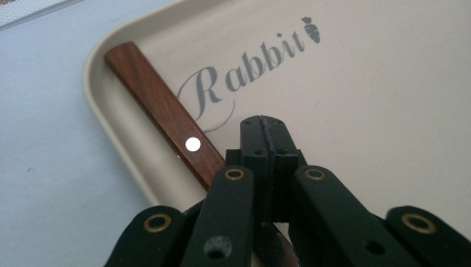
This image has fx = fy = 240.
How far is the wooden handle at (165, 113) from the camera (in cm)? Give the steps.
Physical size ≈ 1.4 cm
Opposite edges: (156, 121), (180, 102)
Size in the image = sqrt((180 - 156)^2 + (121 - 102)^2) = 31 px
Depth = focal length * physical size / size in the image = 240 * 1.4 / 31 = 10.8 cm
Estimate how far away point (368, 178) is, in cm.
11.5
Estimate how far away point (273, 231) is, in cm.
8.3
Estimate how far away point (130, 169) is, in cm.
9.5
